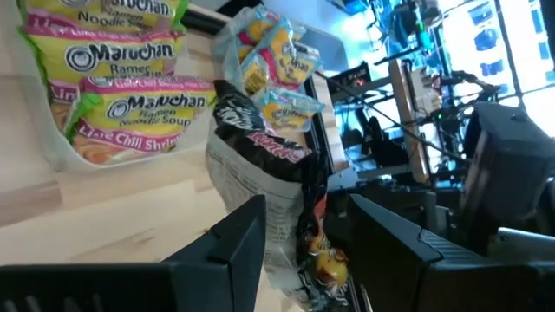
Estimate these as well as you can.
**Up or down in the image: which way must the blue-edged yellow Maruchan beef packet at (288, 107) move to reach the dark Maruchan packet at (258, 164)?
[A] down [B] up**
A

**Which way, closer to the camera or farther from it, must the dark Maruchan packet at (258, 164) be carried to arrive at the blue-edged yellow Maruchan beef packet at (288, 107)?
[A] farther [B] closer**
A

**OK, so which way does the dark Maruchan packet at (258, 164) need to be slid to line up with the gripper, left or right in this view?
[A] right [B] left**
A

